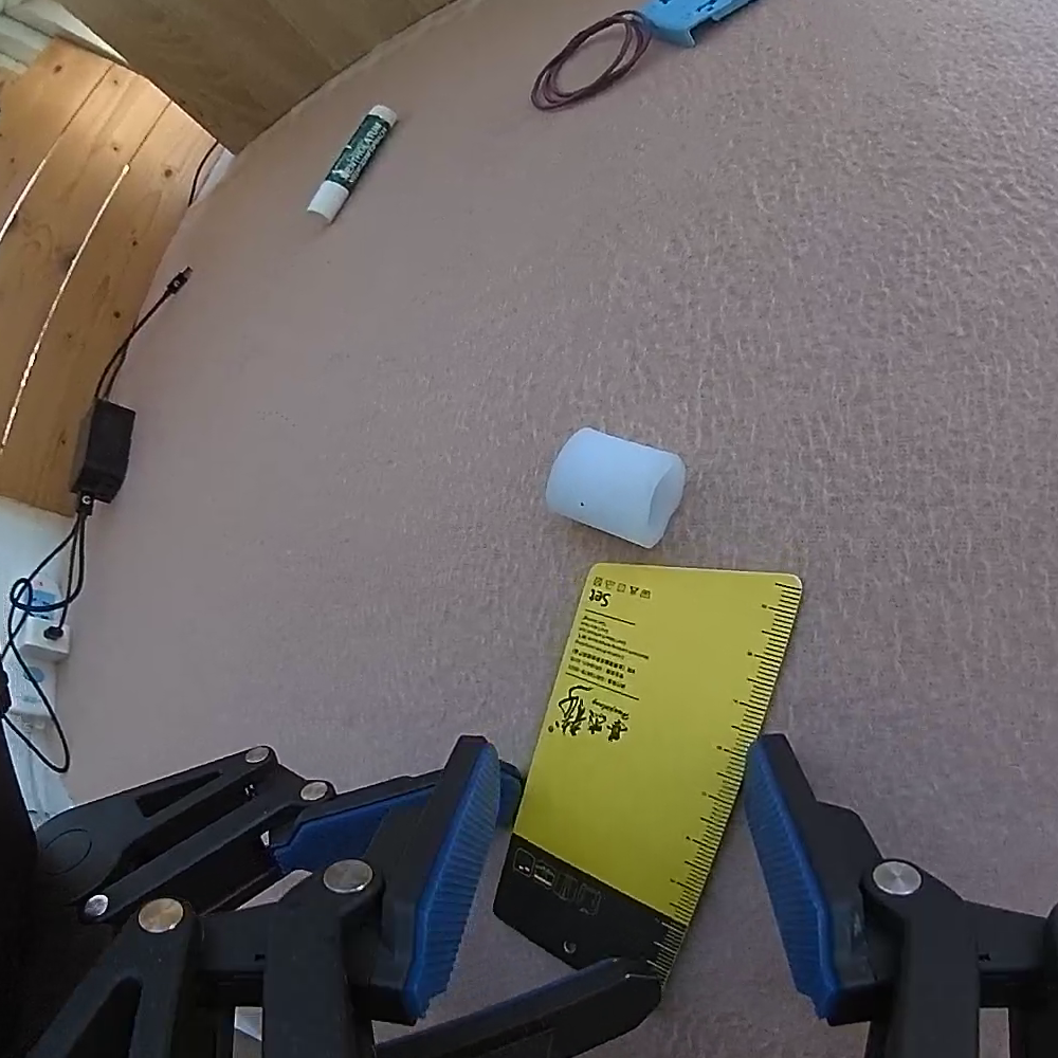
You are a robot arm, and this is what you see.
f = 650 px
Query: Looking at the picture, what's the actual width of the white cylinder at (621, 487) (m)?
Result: 0.021 m
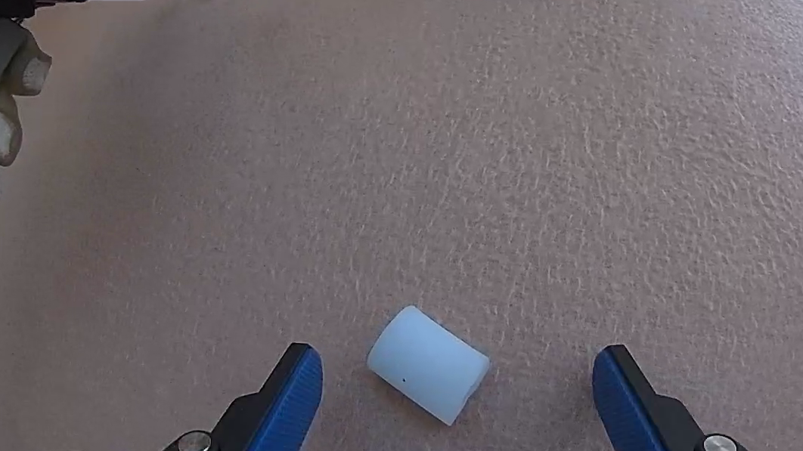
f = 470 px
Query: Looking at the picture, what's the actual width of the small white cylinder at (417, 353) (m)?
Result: 0.021 m
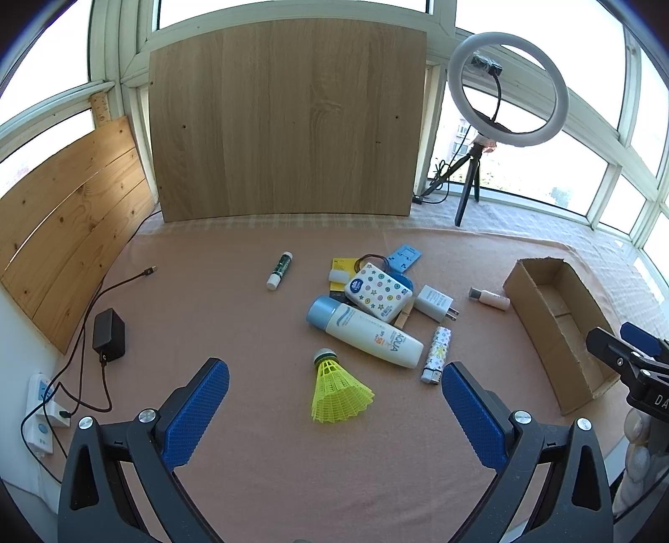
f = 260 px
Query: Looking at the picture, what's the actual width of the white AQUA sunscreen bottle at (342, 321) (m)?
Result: 0.042 m
